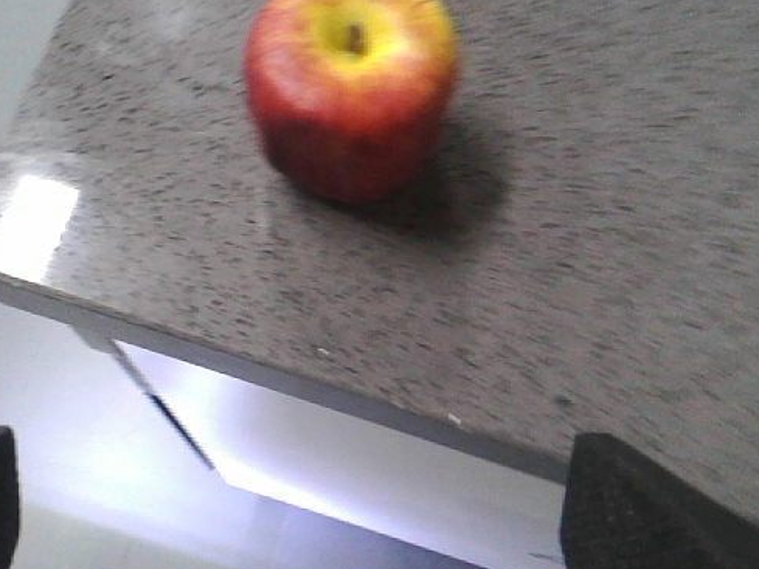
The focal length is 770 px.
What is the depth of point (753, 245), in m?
0.279
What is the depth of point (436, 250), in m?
0.276
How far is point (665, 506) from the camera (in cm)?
9.4
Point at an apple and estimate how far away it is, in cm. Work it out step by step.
Position in the image: (351, 45)
Endpoints: (245, 45), (443, 109)
Span in pixels = sqrt((443 - 245)^2 + (109 - 45)^2) = 208 px
Physical span ≈ 6.3 cm
Depth = focal length * physical span / span in pixels = 770 * 6.3 / 208 = 23.3 cm
